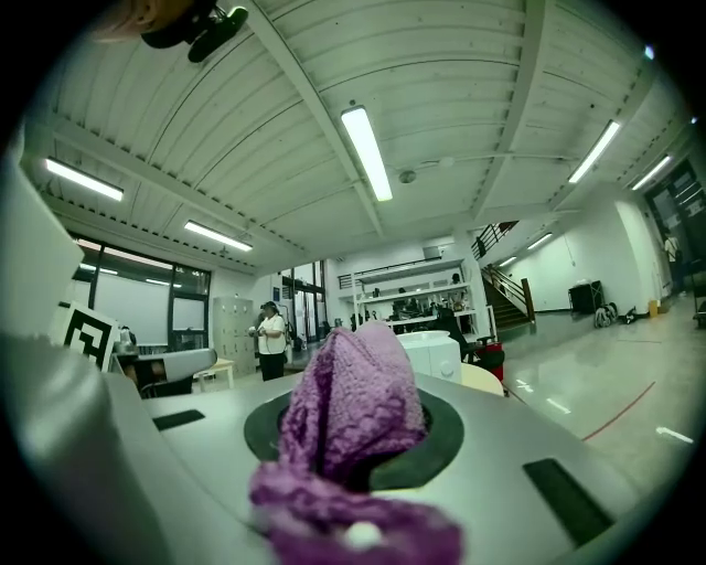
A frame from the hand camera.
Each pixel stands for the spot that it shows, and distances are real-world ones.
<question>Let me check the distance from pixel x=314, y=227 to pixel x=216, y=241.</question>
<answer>Around 211.9 centimeters</answer>
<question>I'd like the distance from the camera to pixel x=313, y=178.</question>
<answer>Around 185.5 centimeters</answer>
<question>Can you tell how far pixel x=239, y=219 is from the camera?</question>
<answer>Around 222.5 centimeters</answer>
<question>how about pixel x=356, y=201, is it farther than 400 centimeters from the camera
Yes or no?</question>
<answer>No</answer>
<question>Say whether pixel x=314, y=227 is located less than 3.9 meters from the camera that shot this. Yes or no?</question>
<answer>Yes</answer>
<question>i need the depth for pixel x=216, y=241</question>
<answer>Around 277.5 centimeters</answer>
